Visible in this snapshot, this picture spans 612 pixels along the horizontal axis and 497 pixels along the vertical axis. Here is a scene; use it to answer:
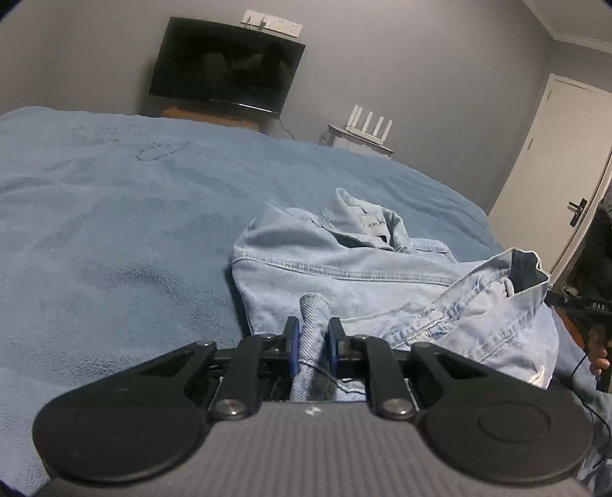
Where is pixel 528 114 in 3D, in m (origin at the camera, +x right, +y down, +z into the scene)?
(2.134, -1.402, 1.928)

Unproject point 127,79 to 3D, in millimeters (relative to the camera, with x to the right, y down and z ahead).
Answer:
(-1071, -1051, 1198)

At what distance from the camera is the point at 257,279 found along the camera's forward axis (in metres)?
0.265

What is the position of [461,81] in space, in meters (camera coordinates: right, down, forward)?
(1.146, -1.328, 1.643)

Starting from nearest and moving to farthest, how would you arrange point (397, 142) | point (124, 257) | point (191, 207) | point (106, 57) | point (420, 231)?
point (124, 257) < point (191, 207) < point (420, 231) < point (106, 57) < point (397, 142)

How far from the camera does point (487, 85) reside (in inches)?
66.68

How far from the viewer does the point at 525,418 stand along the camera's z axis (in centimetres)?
4.4

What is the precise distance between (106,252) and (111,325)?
3.90 inches

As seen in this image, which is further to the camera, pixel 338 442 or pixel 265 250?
pixel 265 250

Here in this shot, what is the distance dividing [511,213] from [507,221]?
0.313ft

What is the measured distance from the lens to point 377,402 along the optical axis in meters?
0.063

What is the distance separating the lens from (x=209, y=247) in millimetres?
316

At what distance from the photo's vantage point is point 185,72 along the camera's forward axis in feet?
3.886

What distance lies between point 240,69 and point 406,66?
1076 mm

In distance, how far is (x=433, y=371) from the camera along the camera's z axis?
0.076m

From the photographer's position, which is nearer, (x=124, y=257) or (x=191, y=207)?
(x=124, y=257)

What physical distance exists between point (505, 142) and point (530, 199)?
585mm

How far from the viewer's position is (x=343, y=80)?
59.67 inches

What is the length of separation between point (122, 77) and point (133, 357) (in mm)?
1809

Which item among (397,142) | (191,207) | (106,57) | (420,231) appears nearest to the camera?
(191,207)

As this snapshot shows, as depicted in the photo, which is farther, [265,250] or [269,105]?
[269,105]

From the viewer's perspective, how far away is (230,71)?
4.111 feet

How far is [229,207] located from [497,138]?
261.9cm
